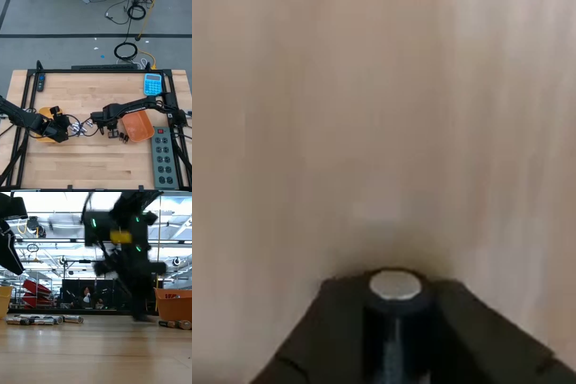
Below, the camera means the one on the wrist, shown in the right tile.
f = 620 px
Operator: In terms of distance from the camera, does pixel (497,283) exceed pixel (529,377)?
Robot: yes
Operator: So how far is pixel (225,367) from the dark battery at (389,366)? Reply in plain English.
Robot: The real-world distance between pixel (225,367) and the dark battery at (389,366) is approximately 4.1cm.
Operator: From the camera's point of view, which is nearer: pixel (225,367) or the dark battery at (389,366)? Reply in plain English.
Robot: In the comparison between pixel (225,367) and the dark battery at (389,366), the closer to the camera is the dark battery at (389,366).
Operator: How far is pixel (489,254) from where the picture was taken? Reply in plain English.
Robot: From where the picture was taken, pixel (489,254) is about 11.5cm away.
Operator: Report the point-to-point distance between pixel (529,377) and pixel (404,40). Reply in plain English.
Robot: The 3D distance between pixel (529,377) and pixel (404,40) comes to 5.7cm.
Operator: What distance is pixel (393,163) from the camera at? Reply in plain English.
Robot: Seen from the camera, pixel (393,163) lies at a depth of 10.8cm.
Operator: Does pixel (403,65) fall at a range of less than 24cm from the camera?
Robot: yes
